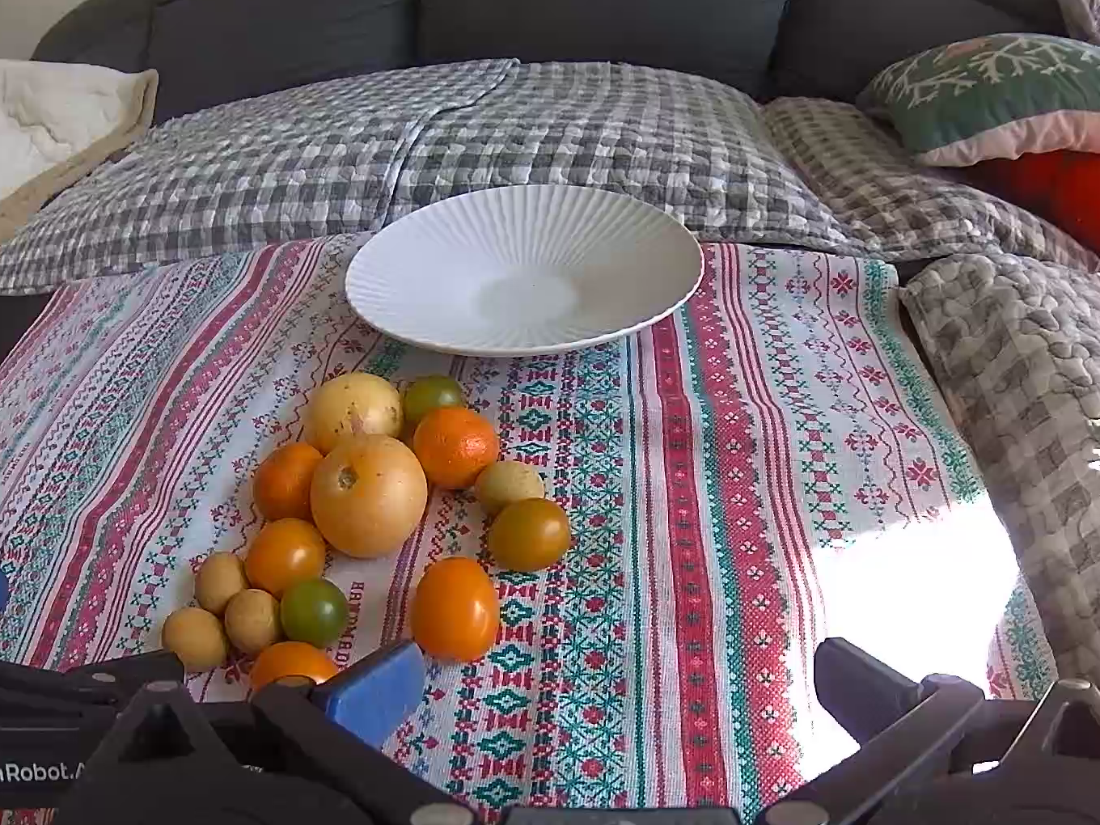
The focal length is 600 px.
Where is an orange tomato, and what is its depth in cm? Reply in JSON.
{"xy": [454, 605], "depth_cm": 19.9}
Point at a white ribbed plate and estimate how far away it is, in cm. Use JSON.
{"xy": [535, 269], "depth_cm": 37.5}
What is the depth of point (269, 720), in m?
0.073
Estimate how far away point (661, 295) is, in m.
0.318
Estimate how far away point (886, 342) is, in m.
0.347
